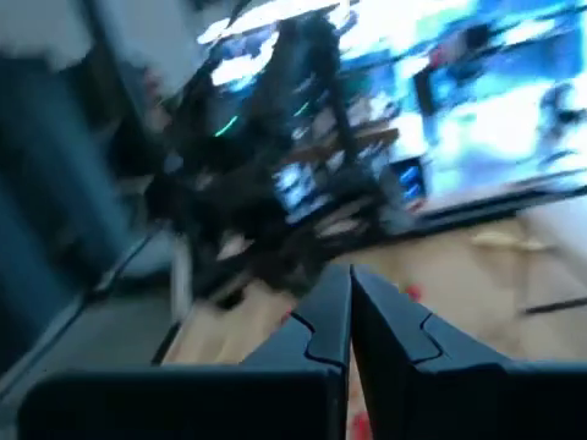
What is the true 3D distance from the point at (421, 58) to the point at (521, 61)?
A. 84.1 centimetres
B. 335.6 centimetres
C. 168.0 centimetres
A. 84.1 centimetres
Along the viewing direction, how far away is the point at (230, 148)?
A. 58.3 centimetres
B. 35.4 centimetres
B. 35.4 centimetres
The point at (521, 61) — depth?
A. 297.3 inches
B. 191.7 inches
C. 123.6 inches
C. 123.6 inches
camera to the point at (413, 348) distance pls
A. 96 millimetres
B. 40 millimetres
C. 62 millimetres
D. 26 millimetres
C. 62 millimetres
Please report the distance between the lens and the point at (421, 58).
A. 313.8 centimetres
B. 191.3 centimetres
A. 313.8 centimetres
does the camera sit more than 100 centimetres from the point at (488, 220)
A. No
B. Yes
A. No
